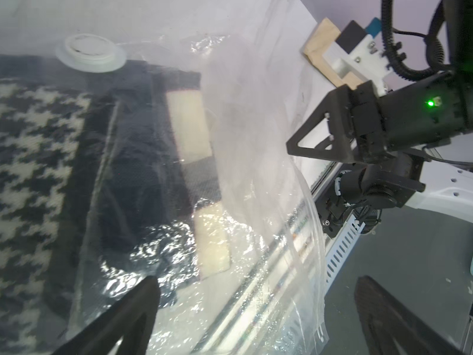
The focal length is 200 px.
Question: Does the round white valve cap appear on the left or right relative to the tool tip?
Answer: left

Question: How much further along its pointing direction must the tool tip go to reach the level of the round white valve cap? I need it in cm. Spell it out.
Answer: fifteen centimetres

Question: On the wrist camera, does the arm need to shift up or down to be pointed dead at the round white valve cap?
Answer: up

